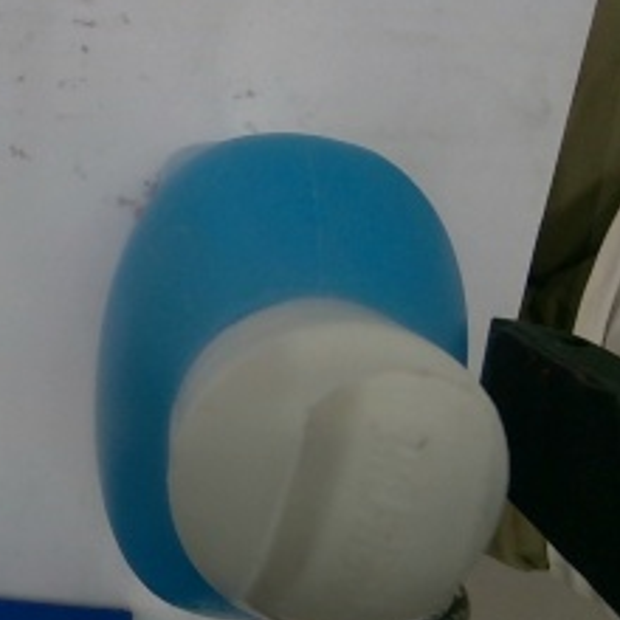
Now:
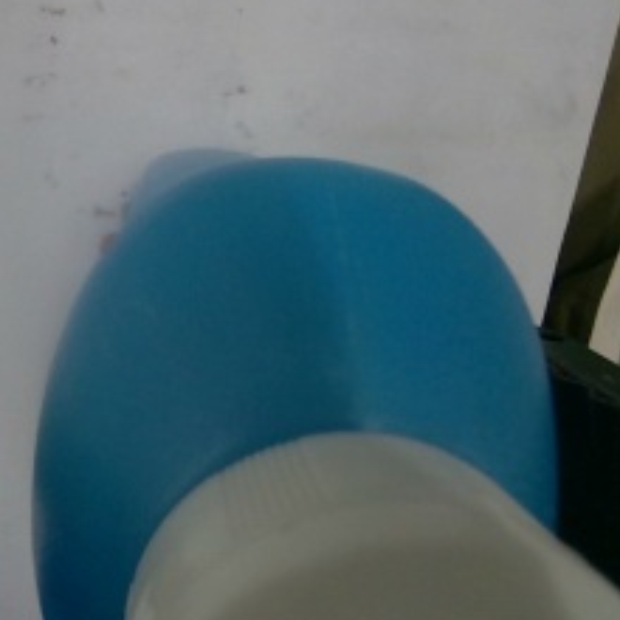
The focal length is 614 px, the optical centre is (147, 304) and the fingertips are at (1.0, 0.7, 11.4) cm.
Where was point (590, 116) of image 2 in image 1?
[563, 118]
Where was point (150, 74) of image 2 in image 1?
[169, 79]
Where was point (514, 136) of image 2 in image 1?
[493, 136]
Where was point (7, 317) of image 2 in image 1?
[36, 297]
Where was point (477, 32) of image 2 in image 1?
[460, 43]
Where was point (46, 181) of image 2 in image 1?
[75, 173]
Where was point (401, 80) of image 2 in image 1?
[392, 86]
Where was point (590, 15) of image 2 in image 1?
[560, 29]
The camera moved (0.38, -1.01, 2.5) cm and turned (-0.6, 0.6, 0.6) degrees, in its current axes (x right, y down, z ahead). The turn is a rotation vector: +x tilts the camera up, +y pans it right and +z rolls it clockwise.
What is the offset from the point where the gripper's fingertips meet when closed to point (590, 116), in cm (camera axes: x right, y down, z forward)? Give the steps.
Same point in image 1: (563, 118)
Lens distortion: small
Corrected for the turn = (563, 118) rotated by (0.6, -0.6, -0.6) degrees = (553, 108)
Shift in x = 553 - 590 = -37 px
Pixels from centre = 553 - 147 = 406 px
Depth = (focal length * move right - pixels from centre * move ahead) / shift = (614 * 0.38 - 406 * 2.5) / (-37) = (233.32 - 1015) / (-37) = -781.68 / (-37) = 21.1 cm
Right of the camera ~ 15.5 cm
Down from the camera ~ -6.5 cm
Offset = (right, down, depth) - fingertips = (15.5, -6.5, 21.1) - (1.0, 0.7, 11.4) = (14.5, -7.2, 9.7) cm
Between the fingers? no
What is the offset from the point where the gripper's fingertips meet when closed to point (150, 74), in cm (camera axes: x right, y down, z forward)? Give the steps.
Same point in image 1: (169, 79)
Lens distortion: small
Corrected for the turn = (169, 79) rotated by (0.6, -0.6, -0.6) degrees = (160, 72)
Shift in x = 160 - 150 = 10 px
Pixels from centre = 160 - 147 = 13 px
Depth = (focal length * move right - pixels from centre * move ahead) / shift = (614 * 0.38 - 13 * 2.5) / 10 = (233.32 - 32.5) / 10 = 200.82 / 10 = 20.1 cm
Right of the camera = (x - centre x) * depth / focal length = (150 - 147) * 20.1 / 614 = 0.1 cm
Down from the camera = (y - centre y) * depth / focal length = (74 - 304) * 20.1 / 614 = -7.5 cm
Offset = (right, down, depth) - fingertips = (0.1, -7.5, 20.1) - (1.0, 0.7, 11.4) = (-0.9, -8.2, 8.7) cm
Between the fingers? no
